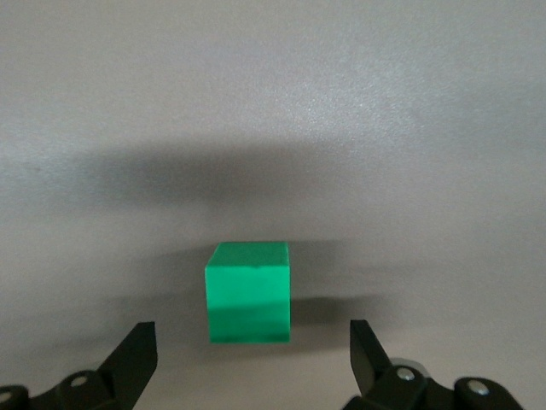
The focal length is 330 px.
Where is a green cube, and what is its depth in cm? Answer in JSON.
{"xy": [250, 290], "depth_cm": 13.8}
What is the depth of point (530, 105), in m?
0.16
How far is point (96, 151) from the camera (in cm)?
16.3
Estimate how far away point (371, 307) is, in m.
0.18
